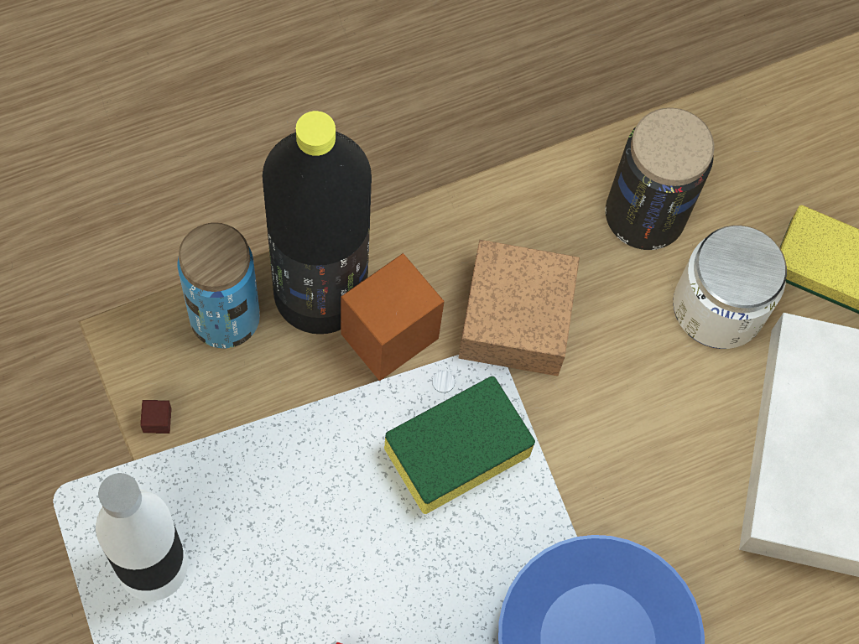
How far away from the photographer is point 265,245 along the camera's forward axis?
2.240 m

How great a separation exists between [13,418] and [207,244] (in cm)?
86.9

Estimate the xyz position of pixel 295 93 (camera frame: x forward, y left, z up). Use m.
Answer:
(2.334, 0.195, 0.333)

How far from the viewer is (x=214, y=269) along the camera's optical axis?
1.351 metres

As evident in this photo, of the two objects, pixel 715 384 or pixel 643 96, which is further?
pixel 643 96

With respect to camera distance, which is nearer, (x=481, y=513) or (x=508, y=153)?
(x=481, y=513)

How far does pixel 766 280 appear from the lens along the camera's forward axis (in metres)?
1.425

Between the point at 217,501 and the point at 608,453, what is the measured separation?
1.166ft

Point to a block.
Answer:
(391, 316)

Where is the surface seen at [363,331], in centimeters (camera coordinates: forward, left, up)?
(141.1, 5.8, -0.9)

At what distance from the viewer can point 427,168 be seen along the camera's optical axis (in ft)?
7.542

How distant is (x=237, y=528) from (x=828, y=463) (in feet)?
1.724

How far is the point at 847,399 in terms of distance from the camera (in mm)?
1442

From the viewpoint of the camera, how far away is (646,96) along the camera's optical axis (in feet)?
7.751

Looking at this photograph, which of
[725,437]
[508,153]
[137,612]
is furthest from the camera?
[508,153]

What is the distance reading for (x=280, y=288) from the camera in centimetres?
142.9

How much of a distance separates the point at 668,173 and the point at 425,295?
239 mm

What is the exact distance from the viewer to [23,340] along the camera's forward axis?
7.111 ft
